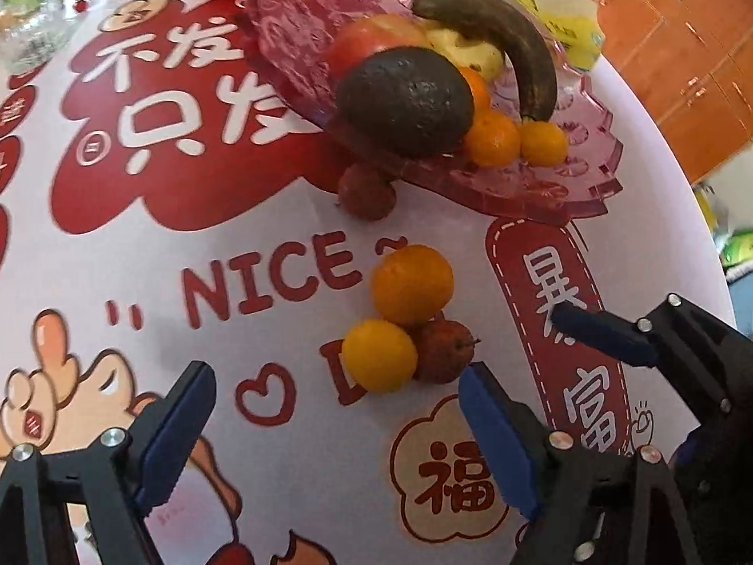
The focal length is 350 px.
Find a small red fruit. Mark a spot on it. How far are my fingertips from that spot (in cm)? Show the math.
Where the fingertips would meet: at (332, 365), depth ~ 13.1 cm
Small red fruit: at (444, 352), depth ~ 15.3 cm
Ahead = object depth - fingertip depth = 15.3 - 13.1 = 2.2 cm
Right of the fingertips ~ 5.1 cm
Down from the fingertips ~ 0.1 cm
Distance = sqrt(ahead**2 + right**2 + down**2) = sqrt(2.2**2 + 5.1**2 + 0.1**2) = 5.6 cm
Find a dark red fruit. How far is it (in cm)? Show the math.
Location: (367, 192)
Opposite edges: (339, 180), (394, 206)
Apparent size = sqrt((394 - 339)**2 + (206 - 180)**2) = 61 px
Actual size ~ 3.2 cm
Distance from the camera = focal length * actual size / apparent size = 350 * 3.2 / 61 = 18.4 cm
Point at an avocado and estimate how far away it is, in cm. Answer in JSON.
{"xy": [404, 103], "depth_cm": 13.2}
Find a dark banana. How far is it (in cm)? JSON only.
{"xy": [507, 40], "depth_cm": 18.2}
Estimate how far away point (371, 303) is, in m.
0.18
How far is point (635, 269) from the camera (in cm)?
23.4
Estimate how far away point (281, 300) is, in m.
0.17
